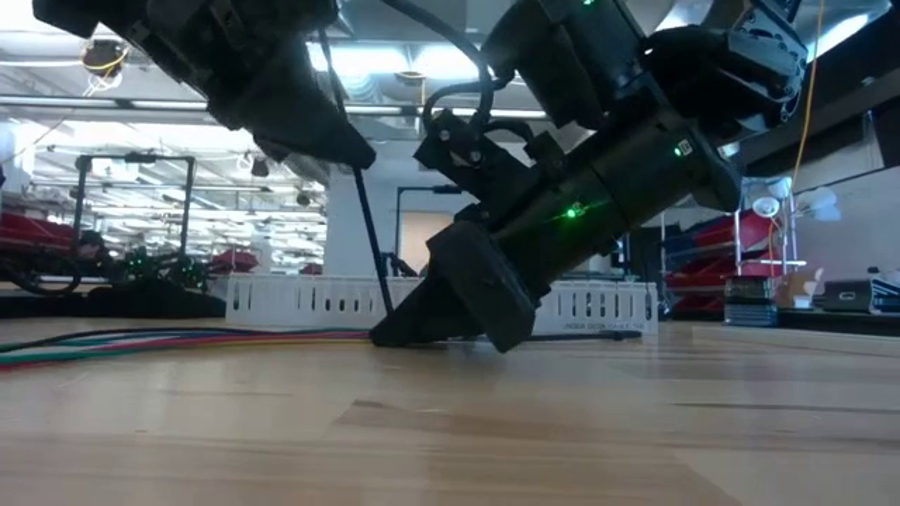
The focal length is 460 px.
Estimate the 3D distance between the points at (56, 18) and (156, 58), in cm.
7.0
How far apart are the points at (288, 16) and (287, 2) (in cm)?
1.3
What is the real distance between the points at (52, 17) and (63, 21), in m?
0.007
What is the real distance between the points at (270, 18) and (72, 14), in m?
0.123
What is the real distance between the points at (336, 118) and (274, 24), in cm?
8.1
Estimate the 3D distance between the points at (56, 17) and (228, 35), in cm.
14.1
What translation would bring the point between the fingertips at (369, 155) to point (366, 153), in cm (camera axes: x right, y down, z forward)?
-0.1, 0.0, -0.4
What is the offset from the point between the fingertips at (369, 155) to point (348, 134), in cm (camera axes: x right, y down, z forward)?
-1.1, -1.1, -0.9
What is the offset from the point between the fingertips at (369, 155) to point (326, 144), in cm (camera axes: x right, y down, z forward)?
-2.3, -0.4, -1.2
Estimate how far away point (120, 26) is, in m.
0.266
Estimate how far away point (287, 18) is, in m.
0.295
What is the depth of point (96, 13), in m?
0.269
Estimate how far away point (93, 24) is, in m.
0.301
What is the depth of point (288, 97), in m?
0.271
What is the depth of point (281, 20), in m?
0.293
